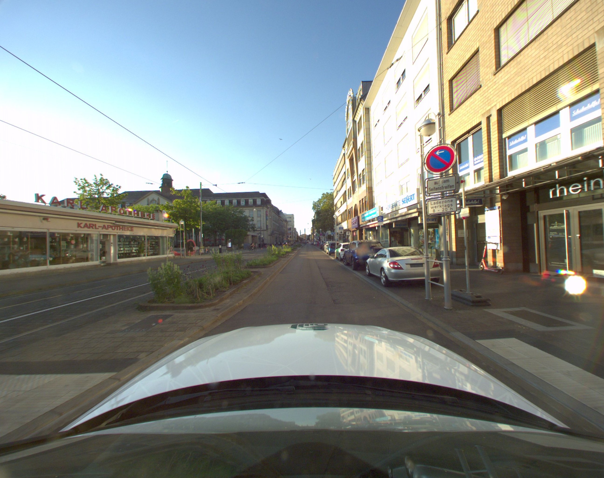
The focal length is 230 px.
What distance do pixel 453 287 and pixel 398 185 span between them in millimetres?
13194

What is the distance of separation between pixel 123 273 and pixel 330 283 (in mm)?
11859

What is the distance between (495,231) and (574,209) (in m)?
2.19

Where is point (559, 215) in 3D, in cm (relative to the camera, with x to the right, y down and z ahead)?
(984, -86, 877)

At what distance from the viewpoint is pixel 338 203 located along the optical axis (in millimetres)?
47784

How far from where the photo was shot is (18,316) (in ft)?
17.5

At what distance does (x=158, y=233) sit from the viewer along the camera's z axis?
23833 millimetres

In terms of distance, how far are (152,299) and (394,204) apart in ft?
47.2

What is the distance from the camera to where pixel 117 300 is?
6.59m

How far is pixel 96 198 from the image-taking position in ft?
86.8

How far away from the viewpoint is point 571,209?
716 cm

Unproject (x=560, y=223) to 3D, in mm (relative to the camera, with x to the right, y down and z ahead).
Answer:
(9793, -527, 8720)

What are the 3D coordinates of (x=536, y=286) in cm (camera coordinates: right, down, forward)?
(650, 136, 639)

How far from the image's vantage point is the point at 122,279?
36.7 feet

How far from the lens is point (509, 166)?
8.74 metres

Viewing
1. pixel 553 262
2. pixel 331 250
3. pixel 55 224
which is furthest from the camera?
pixel 331 250

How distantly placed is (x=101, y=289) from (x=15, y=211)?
9.33m

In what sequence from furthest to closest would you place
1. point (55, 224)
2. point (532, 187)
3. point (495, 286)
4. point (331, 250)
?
point (331, 250) > point (55, 224) > point (532, 187) > point (495, 286)

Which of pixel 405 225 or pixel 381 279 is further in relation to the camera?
pixel 405 225

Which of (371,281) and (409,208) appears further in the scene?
(409,208)

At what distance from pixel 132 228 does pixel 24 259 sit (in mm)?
7687

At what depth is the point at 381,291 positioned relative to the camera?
23.6 feet

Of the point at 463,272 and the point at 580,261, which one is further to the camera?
the point at 463,272
